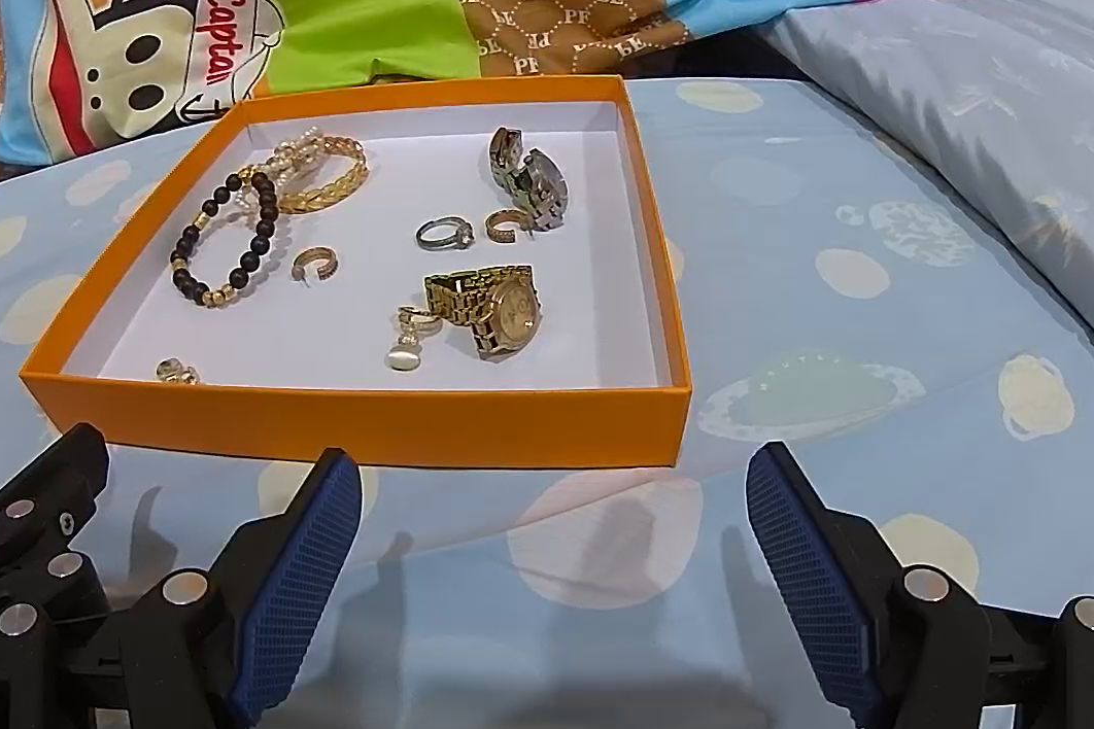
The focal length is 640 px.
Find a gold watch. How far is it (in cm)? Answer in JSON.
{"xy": [496, 303], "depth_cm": 19.8}
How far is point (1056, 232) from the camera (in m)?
0.203
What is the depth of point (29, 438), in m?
0.170
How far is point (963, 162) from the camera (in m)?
0.253
